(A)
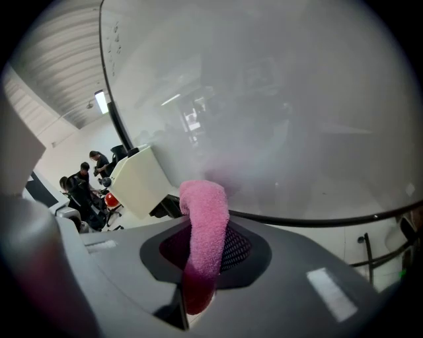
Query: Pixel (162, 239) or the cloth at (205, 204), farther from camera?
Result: The cloth at (205, 204)
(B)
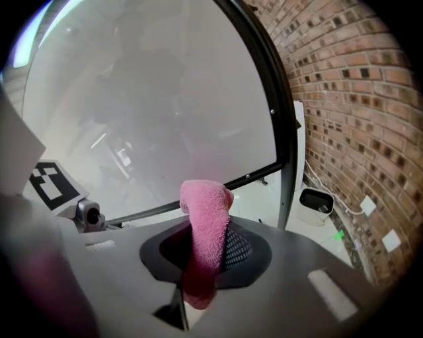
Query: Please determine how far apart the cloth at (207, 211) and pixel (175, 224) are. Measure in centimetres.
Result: 2.9 cm
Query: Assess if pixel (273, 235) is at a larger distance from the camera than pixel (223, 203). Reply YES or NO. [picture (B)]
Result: NO
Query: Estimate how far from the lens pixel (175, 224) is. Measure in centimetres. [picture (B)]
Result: 7.6 cm
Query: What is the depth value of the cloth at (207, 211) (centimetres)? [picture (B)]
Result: 8.4 cm
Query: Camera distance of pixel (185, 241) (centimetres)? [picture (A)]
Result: 7.4 cm
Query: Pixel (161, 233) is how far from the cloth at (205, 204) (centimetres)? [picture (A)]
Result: 4.3 cm
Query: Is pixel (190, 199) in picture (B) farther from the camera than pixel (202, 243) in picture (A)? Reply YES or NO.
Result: YES
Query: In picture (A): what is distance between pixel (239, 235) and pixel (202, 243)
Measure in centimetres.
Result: 3.1 cm
